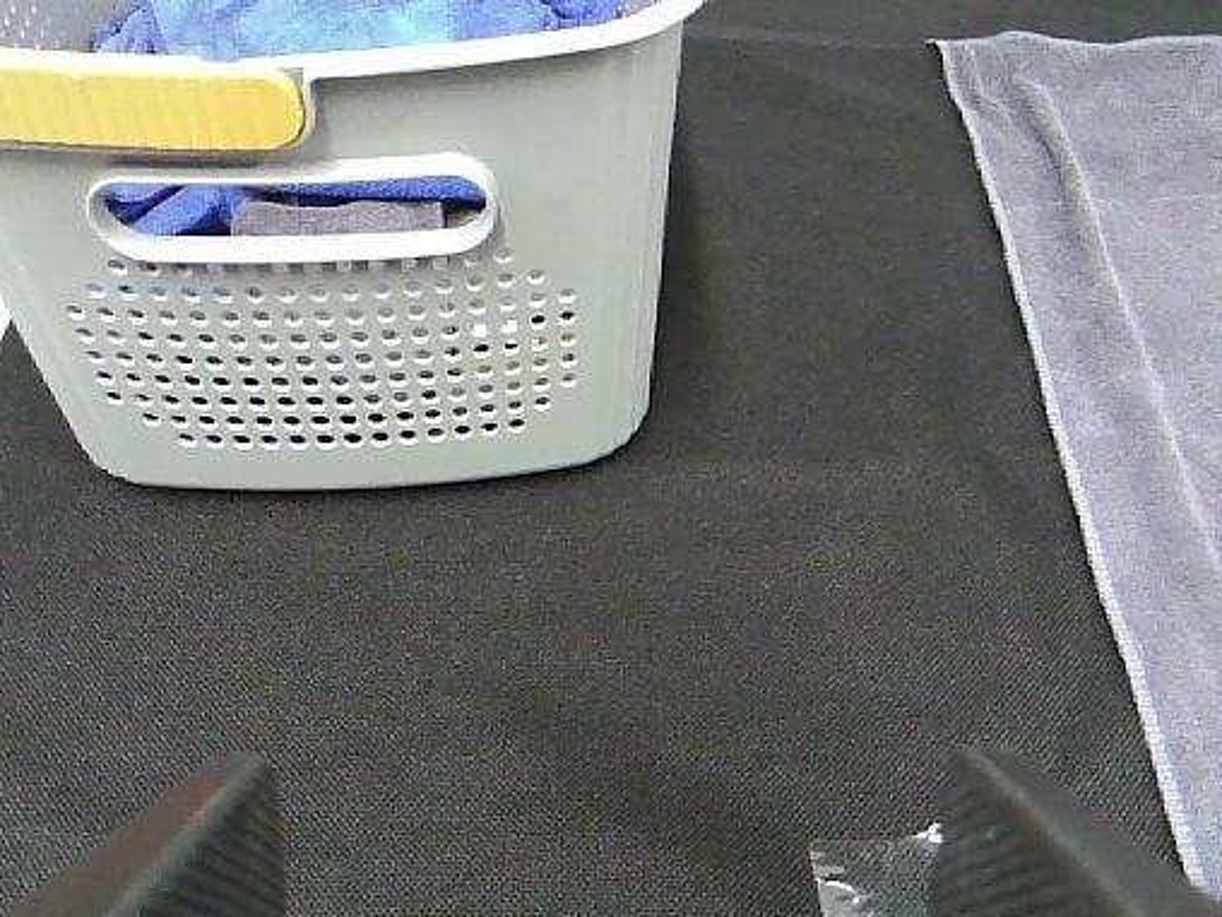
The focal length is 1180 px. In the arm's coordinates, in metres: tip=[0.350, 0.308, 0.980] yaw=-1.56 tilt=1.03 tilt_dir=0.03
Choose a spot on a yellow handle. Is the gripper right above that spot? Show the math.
Yellow handle: pixel (80, 97)
Where the gripper would land: below the picture
Error right in the picture: about -0.139 m
Error up in the picture: about 0.234 m
Picture right, in the arm's axes = (cos(yaw), sin(yaw)) = (cos(-1.56), sin(-1.56)) = (0.011, -1.000)
Picture up, in the arm's axes = (-sin(yaw), cos(yaw)) = (1.000, 0.011)
Move = error right * picture right + error up * picture up = -0.139 * (0.011, -1.000) + 0.234 * (1.000, 0.011) = (0.232, 0.142) m
Goal = tip + move = (0.350, 0.308) + (0.232, 0.142) = (0.582, 0.450) m
Distance to move = sqrt(0.232^2 + 0.142^2) = 0.272 m
Lined up (within 0.02 m)? 0.272 >= 0.02, so no
